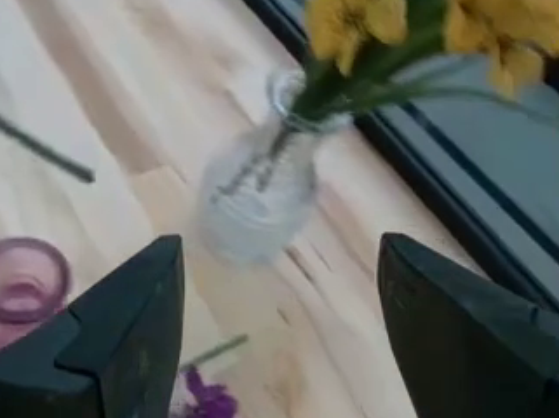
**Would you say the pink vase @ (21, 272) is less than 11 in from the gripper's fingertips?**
Yes.

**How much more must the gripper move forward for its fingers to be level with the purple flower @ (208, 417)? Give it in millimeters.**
131 mm.

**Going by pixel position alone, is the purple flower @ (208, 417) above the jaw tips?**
No.

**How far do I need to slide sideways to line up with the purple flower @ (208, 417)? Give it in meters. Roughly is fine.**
0.02 m to the left.

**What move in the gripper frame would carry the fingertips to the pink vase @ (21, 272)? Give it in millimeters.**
92 mm to the left, then 62 mm down, then 99 mm forward.

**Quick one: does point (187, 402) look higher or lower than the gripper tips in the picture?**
Lower.

